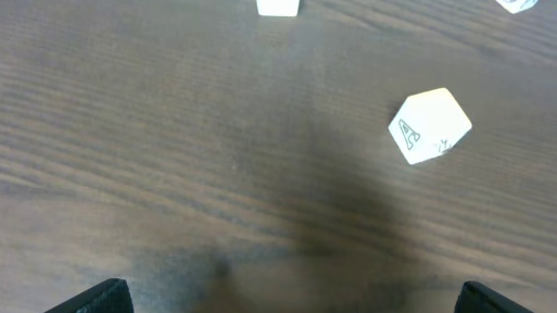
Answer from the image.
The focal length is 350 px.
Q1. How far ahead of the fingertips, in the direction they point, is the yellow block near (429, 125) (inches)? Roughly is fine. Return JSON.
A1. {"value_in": 5}

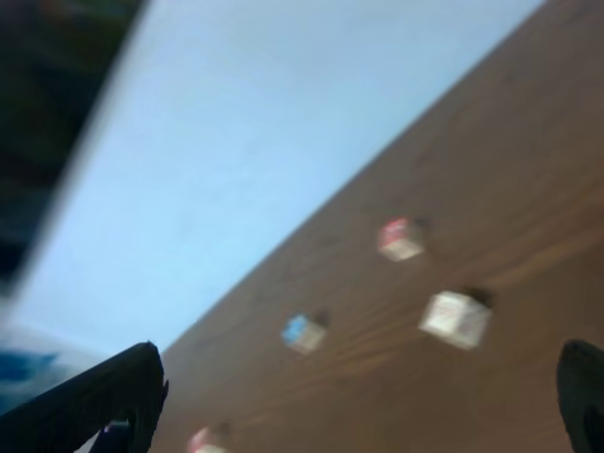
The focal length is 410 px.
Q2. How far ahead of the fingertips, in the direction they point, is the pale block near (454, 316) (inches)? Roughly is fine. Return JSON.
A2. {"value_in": 7}

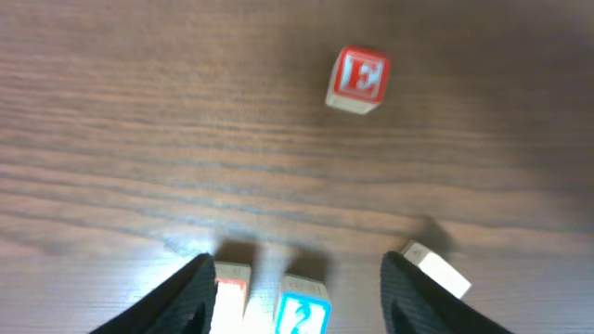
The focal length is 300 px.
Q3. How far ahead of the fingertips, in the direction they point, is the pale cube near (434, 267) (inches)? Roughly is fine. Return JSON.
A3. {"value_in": 3}

